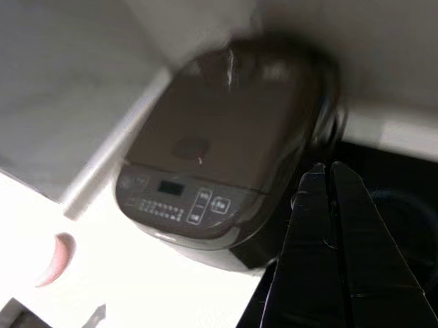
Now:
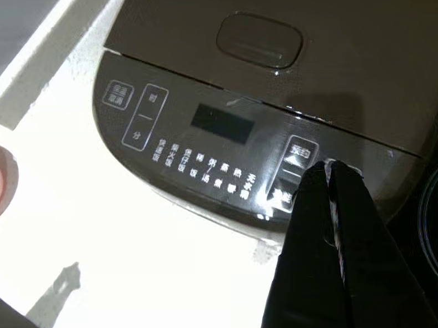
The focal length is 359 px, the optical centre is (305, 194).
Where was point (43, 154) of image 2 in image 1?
[92, 234]
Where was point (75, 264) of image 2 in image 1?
[104, 304]
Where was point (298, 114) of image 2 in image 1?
[204, 178]
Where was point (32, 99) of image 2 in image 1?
[88, 201]
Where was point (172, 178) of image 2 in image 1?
[147, 217]
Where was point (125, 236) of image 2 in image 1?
[137, 279]
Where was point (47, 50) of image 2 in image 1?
[99, 171]
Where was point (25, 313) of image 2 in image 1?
out of view
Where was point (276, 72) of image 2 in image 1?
[195, 160]
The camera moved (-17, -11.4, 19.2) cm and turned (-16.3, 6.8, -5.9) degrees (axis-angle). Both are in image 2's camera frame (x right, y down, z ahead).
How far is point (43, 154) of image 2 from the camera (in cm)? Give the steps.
Match in image 1: (92, 234)
Lens distortion: too large to triangulate
Estimated depth: about 46.6 cm
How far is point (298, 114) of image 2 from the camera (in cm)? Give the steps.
Match in image 1: (204, 178)
Lens distortion: small
With the camera's turn undone = (204, 178) rotated by (16.3, -6.8, 5.9) degrees = (156, 54)
Parallax in x = 156 - 298 = -142 px
Pixels from centre = 156 - 305 = -149 px
Depth = (focal length * move right - pixels from centre * move ahead) / parallax = (359 * (-17) - (-149) * 19.2) / (-142) = (-6103 - (-2860.8)) / (-142) = -3242.2 / (-142) = 22.8 cm
